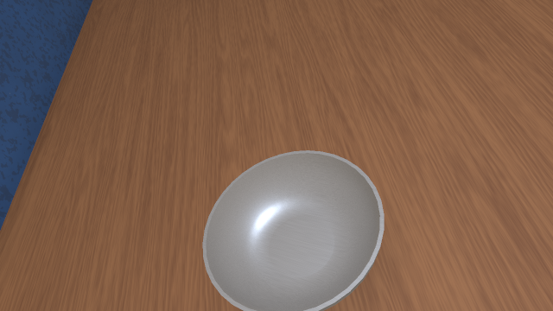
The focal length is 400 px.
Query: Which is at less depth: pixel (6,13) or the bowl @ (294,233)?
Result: Between pixel (6,13) and the bowl @ (294,233), the one that comes first in depth is the bowl @ (294,233).
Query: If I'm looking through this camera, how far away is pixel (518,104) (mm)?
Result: The distance from the camera to pixel (518,104) is 373mm.
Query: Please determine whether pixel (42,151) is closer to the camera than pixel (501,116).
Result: No.
